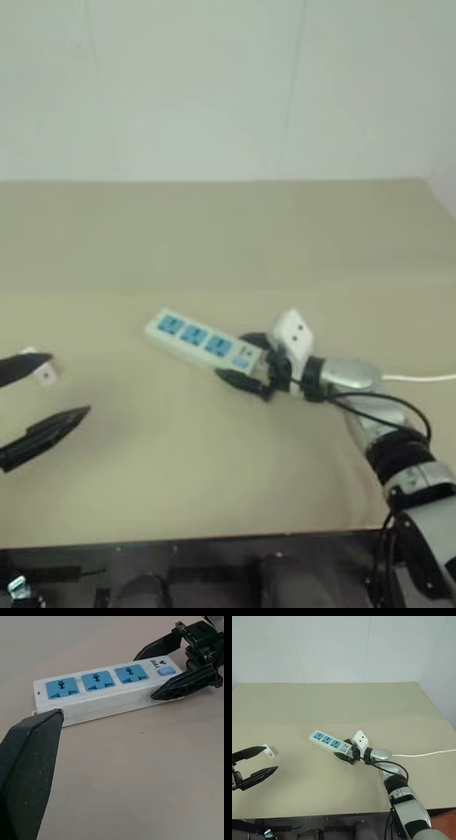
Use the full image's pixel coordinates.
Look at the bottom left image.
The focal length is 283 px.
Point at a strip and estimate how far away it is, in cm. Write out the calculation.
Position in the image: (107, 683)
Endpoints: (36, 706), (167, 680)
Apparent size = sqrt((167 - 36)^2 + (706 - 680)^2) = 134 px
Physical size: about 15.2 cm
Depth = focal length * physical size / apparent size = 283 * 15.2 / 134 = 32.1 cm
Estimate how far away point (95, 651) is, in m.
0.443
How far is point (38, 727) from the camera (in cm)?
8.0
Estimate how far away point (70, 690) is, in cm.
32.3
